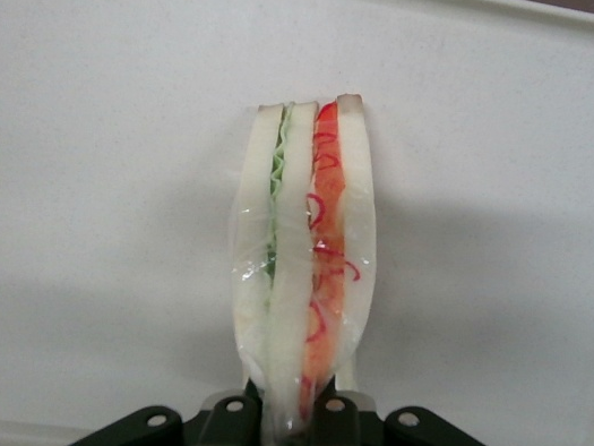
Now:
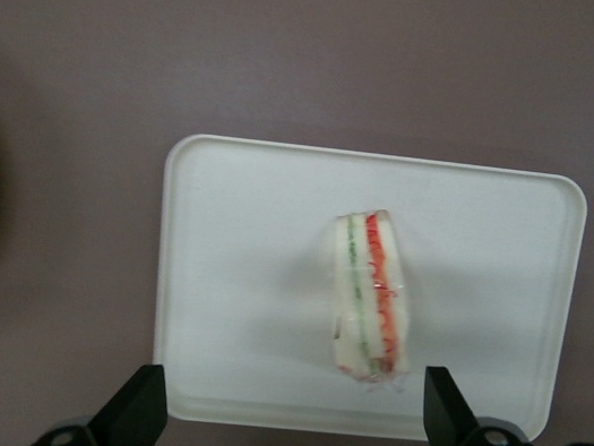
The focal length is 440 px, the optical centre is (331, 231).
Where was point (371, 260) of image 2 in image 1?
[315, 192]
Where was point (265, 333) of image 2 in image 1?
[121, 320]
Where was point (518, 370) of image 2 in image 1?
[571, 401]
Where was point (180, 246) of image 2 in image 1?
out of view
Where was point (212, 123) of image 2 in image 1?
out of view
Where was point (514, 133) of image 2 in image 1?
out of view
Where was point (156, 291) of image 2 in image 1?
out of view
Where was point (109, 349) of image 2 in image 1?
out of view
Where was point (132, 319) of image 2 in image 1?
out of view
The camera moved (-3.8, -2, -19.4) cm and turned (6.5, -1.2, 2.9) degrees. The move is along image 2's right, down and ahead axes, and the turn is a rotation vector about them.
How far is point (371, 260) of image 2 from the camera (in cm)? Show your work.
Match in image 1: (315, 192)
Lens distortion: small
With the camera's turn undone = (315, 192) rotated by (-6.5, 1.2, -2.9) degrees = (324, 243)
Disparity in x = 324 - 371 = -47 px
Pixels from centre = 324 - 331 = -7 px
Depth = (focal length * move right - pixels from centre * move ahead) / disparity = (440 * (-3.8) - (-7) * (-19.4)) / (-47) = (-1672 - 135.8) / (-47) = -1807.8 / (-47) = 38.5 cm
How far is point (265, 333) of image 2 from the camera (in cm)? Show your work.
Match in image 1: (121, 320)
Lens distortion: small
With the camera's turn undone = (121, 320) rotated by (-6.5, 1.2, -2.9) degrees = (132, 383)
Disparity in x = 132 - 265 = -133 px
Pixels from centre = 132 - 331 = -199 px
Depth = (focal length * move right - pixels from centre * move ahead) / disparity = (440 * (-3.8) - (-199) * (-19.4)) / (-133) = (-1672 - 3860.6) / (-133) = -5532.6 / (-133) = 41.6 cm
